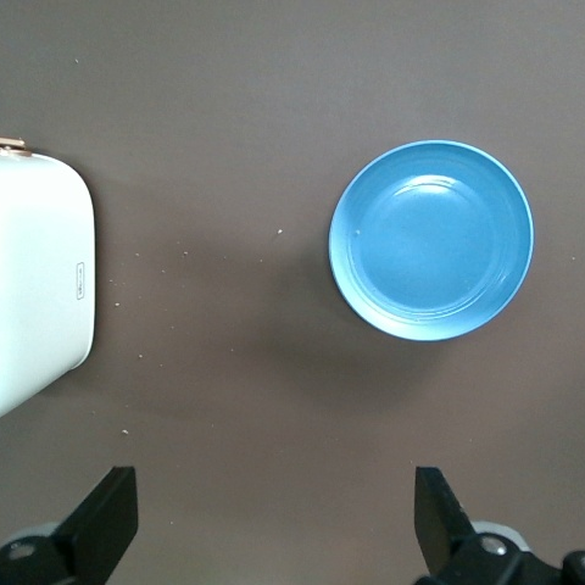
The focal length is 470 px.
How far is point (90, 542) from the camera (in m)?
0.12
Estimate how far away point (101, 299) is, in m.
0.52
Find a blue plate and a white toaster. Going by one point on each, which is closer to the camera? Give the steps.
Blue plate: pixel (432, 228), depth ~ 47.8 cm
White toaster: pixel (4, 219), depth ~ 35.8 cm
Compare the depths: 35.8 < 47.8
Answer: white toaster
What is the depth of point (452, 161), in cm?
45.3
